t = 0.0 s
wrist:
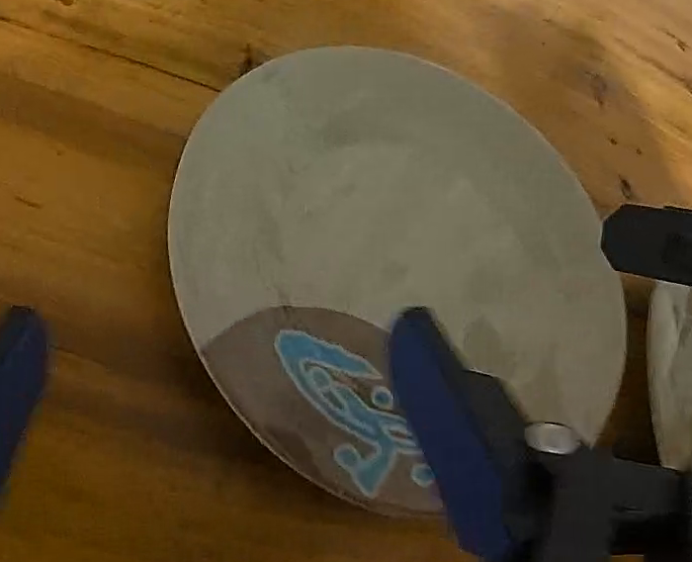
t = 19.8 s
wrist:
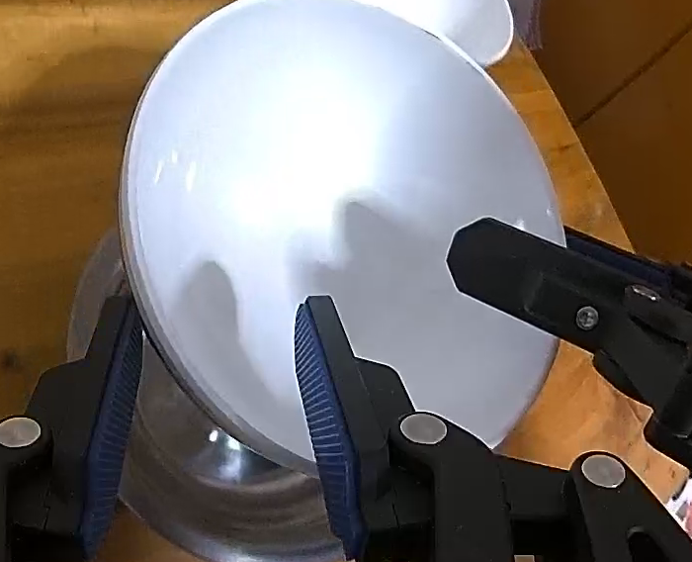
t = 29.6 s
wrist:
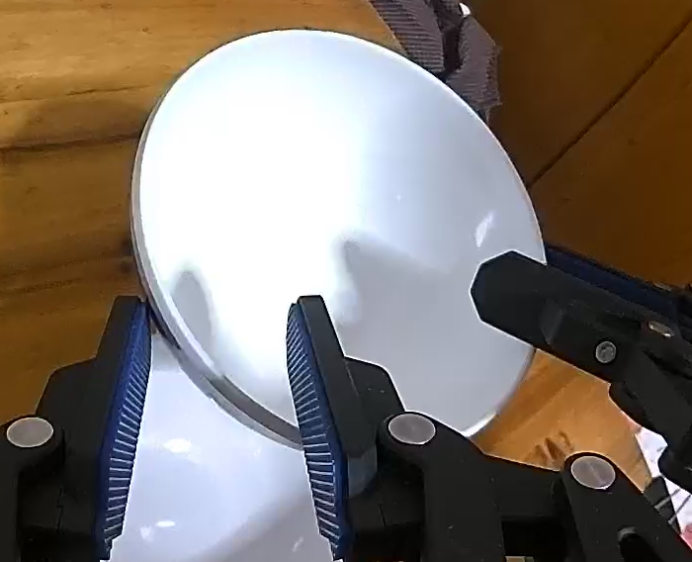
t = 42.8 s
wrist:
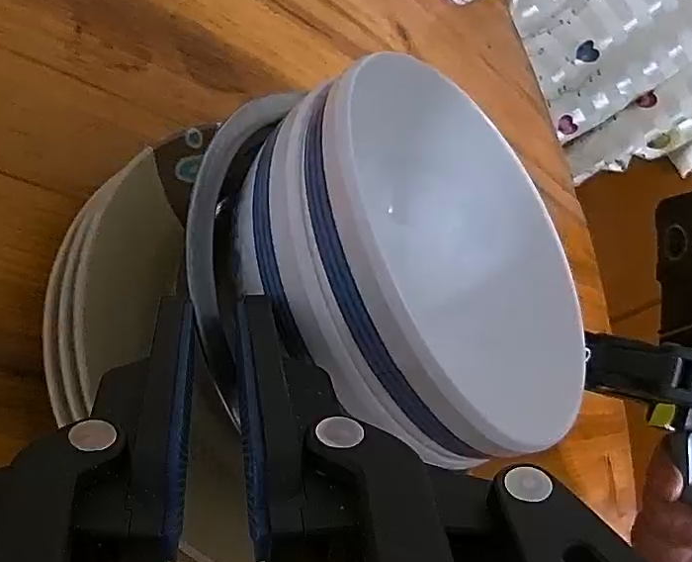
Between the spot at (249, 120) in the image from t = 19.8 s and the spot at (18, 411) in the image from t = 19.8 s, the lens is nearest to the spot at (249, 120) in the image from t = 19.8 s.
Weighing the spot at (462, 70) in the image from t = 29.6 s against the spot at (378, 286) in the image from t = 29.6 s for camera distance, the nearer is the spot at (378, 286) in the image from t = 29.6 s.
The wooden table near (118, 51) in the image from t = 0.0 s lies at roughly one hundred seventy-eight millimetres from the camera.
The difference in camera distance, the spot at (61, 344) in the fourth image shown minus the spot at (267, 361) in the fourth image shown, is thirty-three millimetres.
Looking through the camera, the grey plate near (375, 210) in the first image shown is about one hundred eighty millimetres away.
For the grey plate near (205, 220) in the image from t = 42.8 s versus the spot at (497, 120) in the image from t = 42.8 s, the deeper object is the spot at (497, 120) in the image from t = 42.8 s.
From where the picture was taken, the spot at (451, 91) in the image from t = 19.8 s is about one hundred fifty-eight millimetres away.
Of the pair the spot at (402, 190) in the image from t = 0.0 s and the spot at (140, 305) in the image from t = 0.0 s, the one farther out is the spot at (402, 190) in the image from t = 0.0 s.
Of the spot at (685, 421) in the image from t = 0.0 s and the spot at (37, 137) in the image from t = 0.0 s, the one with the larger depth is the spot at (685, 421) in the image from t = 0.0 s.
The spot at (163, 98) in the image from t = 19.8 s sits one hundred thirteen millimetres from the camera.
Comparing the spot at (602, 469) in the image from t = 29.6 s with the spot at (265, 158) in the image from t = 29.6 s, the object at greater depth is the spot at (265, 158) in the image from t = 29.6 s.
